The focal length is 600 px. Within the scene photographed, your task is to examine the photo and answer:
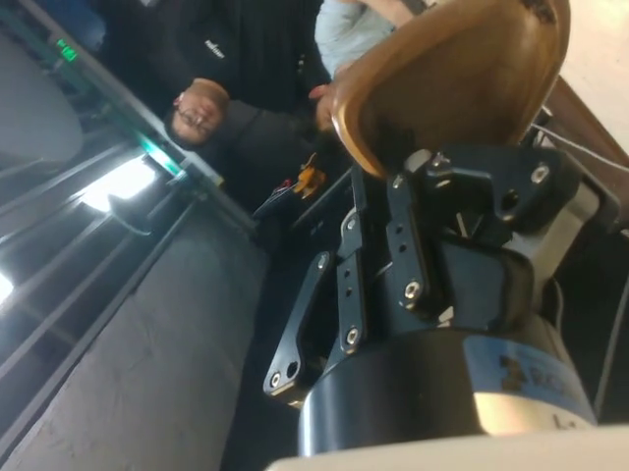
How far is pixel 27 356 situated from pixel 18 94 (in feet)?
5.410

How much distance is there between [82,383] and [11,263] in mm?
631

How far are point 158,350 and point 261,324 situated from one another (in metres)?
0.969

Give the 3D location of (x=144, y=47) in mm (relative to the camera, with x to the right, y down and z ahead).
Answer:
(-1249, -1448, 4384)

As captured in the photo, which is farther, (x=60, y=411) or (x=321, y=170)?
(x=321, y=170)

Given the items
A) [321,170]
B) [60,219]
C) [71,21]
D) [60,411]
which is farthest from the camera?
[71,21]

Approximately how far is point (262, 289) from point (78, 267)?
156.3cm

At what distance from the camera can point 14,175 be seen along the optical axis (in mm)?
3003

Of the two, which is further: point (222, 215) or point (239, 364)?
point (222, 215)

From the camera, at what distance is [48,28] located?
400.0 centimetres

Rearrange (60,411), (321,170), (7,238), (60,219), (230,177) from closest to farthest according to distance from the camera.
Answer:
(60,411)
(7,238)
(60,219)
(321,170)
(230,177)

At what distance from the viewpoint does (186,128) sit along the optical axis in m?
2.075

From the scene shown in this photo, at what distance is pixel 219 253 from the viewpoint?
13.484 ft

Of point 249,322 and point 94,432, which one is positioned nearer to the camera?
point 94,432

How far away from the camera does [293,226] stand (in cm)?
479.1

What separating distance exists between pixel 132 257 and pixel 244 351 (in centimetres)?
82.3

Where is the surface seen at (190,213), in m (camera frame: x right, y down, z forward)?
(-0.879, -0.228, 4.159)

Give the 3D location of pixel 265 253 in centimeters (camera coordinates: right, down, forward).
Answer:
(-40.8, 6.1, 478.8)

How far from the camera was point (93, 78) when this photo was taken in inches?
163.32

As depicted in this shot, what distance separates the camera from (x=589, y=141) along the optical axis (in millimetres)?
983

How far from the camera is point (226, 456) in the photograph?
2.759 meters

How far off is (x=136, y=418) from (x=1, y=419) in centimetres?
54.6

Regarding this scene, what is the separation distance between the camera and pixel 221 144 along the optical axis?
4.678 metres
